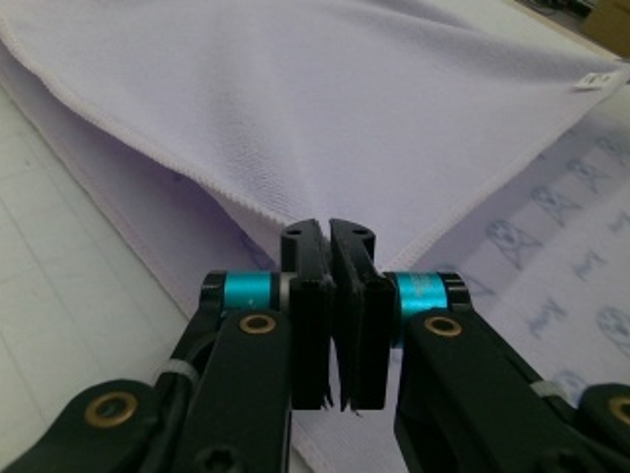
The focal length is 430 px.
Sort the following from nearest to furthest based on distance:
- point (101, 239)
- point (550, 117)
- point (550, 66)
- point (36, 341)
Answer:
1. point (36, 341)
2. point (101, 239)
3. point (550, 117)
4. point (550, 66)

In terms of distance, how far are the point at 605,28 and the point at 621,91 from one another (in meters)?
2.84

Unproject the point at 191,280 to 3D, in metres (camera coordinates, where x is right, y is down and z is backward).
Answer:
(-0.047, 0.017, -0.158)

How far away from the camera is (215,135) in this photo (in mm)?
191

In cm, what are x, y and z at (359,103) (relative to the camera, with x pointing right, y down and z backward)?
(2.6, -7.9, -25.8)

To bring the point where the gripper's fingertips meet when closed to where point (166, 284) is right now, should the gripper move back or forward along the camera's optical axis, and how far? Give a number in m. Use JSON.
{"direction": "forward", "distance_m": 0.040}

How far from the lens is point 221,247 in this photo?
0.562 feet

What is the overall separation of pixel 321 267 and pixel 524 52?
0.30 m

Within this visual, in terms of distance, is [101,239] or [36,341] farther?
[101,239]

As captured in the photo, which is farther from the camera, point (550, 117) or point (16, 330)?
point (550, 117)

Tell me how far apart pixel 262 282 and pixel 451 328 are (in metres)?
0.04

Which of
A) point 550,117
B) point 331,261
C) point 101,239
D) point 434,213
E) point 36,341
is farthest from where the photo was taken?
point 550,117

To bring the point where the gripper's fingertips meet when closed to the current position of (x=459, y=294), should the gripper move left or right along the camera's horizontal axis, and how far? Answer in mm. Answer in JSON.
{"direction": "right", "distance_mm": 27}

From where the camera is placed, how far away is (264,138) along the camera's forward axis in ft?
0.63

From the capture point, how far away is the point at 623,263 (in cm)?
23.7

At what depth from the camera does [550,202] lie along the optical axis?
0.26 m

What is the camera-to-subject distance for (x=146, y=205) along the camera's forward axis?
0.571ft

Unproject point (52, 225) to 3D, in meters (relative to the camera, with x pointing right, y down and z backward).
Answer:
(-0.101, -0.004, -0.156)

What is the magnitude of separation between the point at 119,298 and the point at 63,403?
1.48 inches

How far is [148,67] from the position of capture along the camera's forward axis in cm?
21.6

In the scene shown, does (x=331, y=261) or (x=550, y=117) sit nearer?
(x=331, y=261)

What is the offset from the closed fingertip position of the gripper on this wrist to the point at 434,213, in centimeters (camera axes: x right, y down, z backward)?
(5.5, -1.8, -9.4)

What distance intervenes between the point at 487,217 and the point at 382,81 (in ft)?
0.37

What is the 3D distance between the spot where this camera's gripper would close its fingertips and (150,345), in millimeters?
67

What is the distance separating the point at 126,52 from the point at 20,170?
0.298 ft

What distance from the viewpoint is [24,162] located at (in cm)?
17.0

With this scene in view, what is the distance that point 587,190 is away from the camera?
0.907 ft
